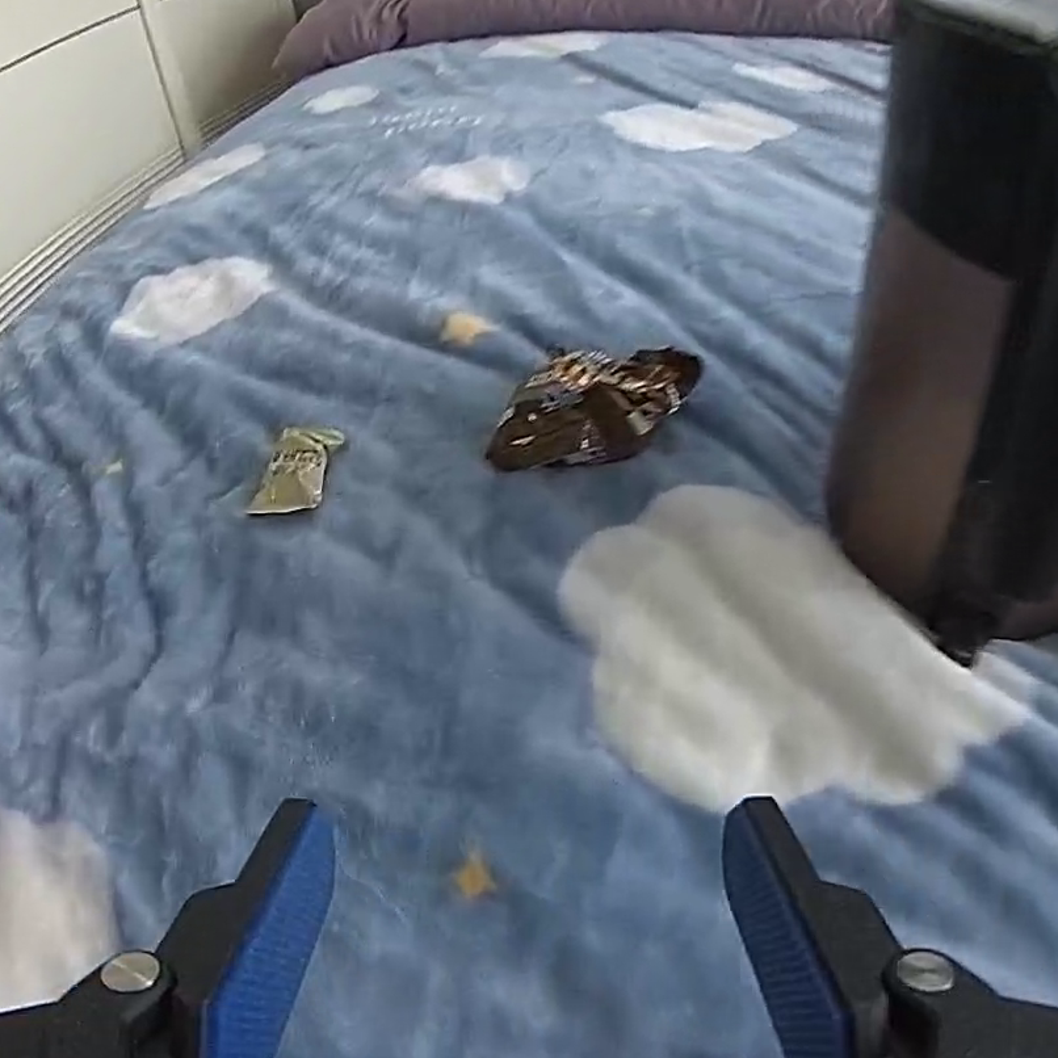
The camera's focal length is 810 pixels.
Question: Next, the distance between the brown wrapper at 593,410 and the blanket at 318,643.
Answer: 15.4cm

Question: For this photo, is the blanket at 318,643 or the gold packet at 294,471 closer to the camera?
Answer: The blanket

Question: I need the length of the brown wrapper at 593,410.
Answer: 8.3cm

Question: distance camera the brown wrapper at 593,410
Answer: 34.4cm

